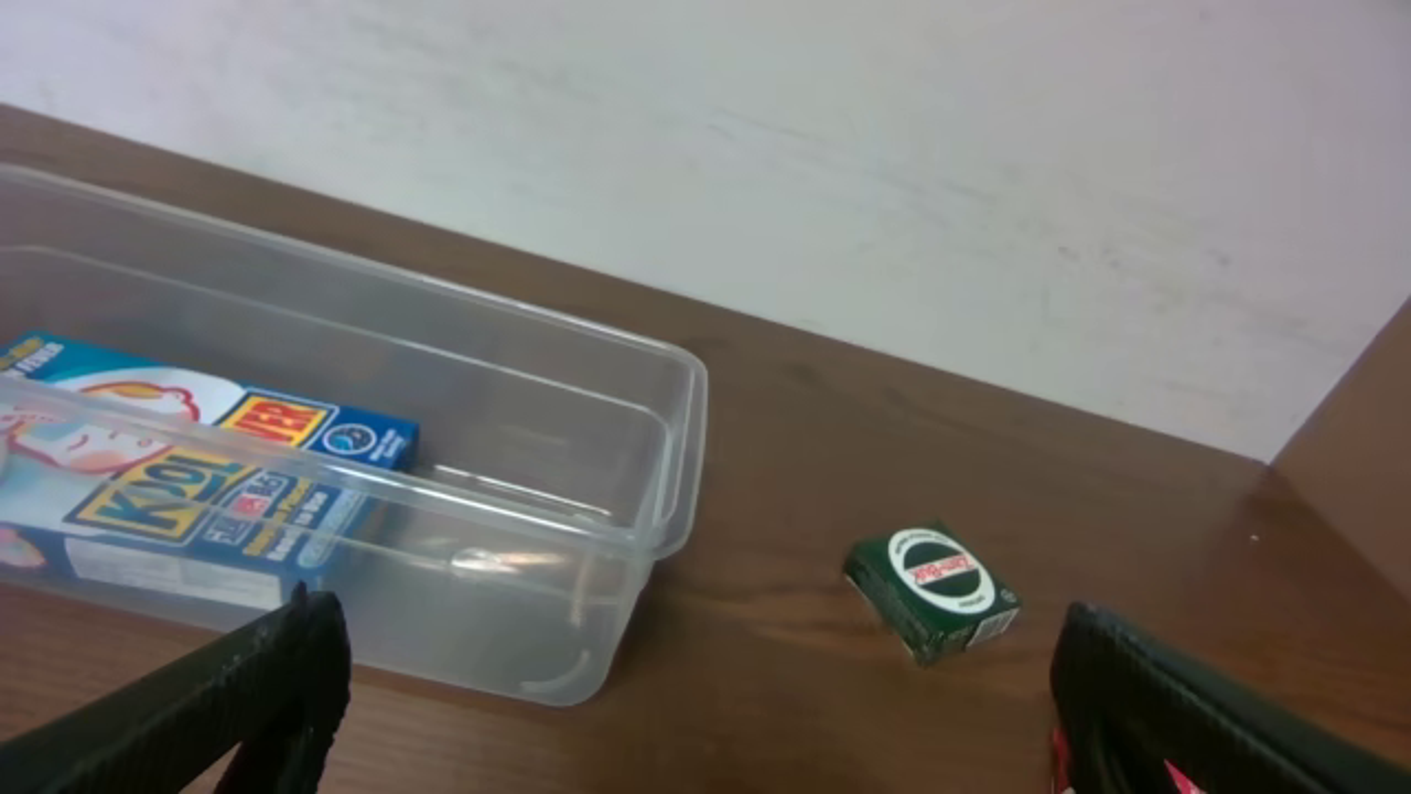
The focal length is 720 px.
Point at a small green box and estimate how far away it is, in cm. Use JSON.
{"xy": [942, 603], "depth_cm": 33.8}
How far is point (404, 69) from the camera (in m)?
0.545
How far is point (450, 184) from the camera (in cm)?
58.7
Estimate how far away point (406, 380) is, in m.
0.328
